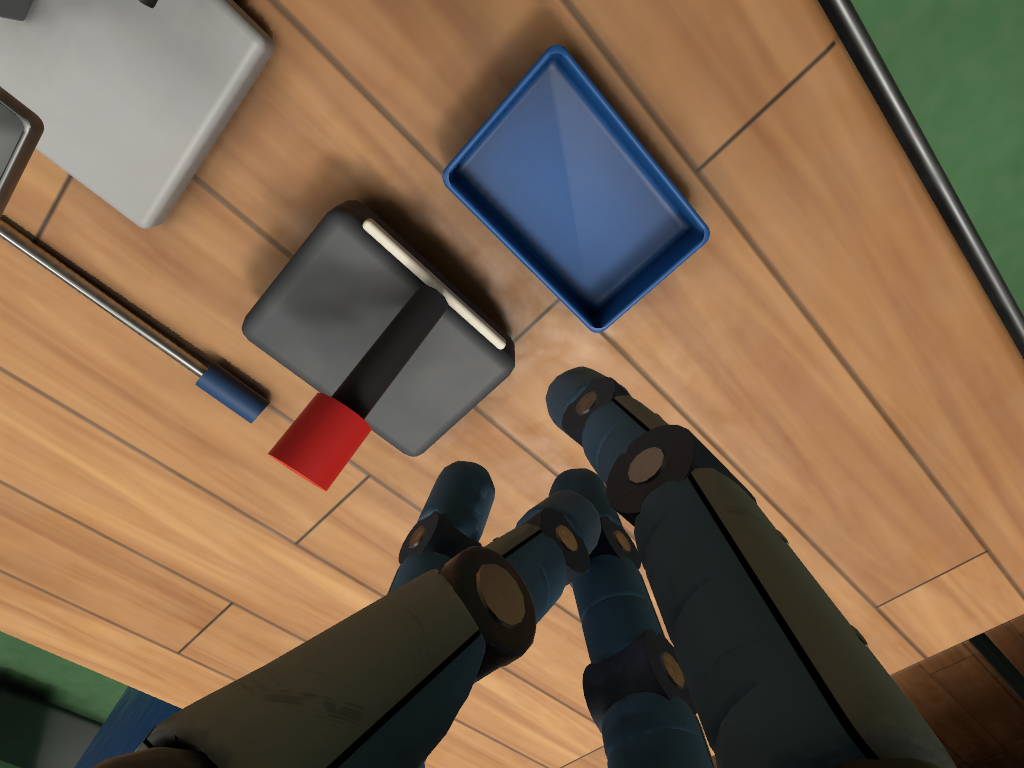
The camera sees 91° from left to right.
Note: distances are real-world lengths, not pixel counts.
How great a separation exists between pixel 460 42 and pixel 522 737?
2.516ft

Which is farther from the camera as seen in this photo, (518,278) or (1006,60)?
(1006,60)

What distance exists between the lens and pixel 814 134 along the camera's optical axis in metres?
0.33

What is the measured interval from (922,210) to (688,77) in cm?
19.4

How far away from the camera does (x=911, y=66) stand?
1.04 metres

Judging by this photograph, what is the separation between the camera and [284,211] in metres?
0.35

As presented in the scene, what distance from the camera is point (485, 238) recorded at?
35.7cm

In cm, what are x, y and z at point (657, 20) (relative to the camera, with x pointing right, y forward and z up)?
(8.6, 29.8, 21.6)

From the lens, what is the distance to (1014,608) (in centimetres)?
55.1

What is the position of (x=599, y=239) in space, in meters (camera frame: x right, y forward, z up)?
(0.062, 0.354, 0.102)

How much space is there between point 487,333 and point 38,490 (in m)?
0.46

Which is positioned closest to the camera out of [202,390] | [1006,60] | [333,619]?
[202,390]

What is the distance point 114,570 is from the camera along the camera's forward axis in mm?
512

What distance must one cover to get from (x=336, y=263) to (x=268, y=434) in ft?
0.65

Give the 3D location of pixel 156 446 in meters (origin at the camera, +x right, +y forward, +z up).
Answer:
(-0.311, 0.440, -0.055)

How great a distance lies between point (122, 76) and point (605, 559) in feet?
1.22

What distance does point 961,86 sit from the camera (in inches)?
41.76

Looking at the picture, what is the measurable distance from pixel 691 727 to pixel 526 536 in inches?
1.86

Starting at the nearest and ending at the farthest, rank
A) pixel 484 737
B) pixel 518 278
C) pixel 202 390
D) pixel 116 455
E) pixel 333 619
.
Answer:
pixel 518 278 < pixel 202 390 < pixel 116 455 < pixel 333 619 < pixel 484 737

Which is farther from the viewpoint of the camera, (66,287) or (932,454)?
(932,454)

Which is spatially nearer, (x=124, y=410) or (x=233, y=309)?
(x=233, y=309)

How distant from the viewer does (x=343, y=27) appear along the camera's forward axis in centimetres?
29.8

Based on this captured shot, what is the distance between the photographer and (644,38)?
0.30m
